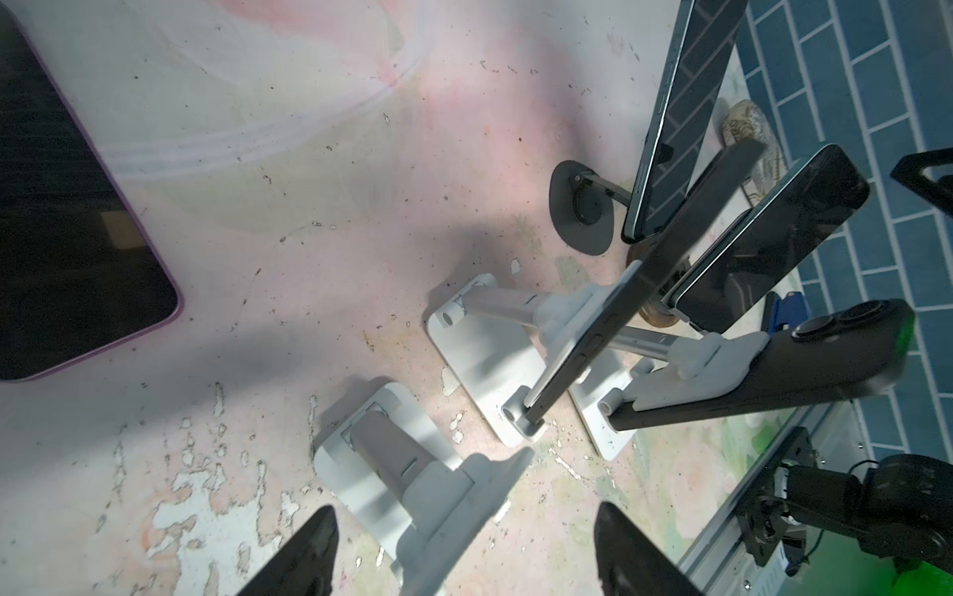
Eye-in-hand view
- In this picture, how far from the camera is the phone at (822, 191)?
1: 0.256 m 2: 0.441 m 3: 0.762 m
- 1
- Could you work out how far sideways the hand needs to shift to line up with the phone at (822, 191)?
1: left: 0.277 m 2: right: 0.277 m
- 2
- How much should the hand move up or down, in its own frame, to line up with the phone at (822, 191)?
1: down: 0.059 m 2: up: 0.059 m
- 2
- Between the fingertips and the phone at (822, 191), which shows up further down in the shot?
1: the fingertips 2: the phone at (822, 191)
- 1
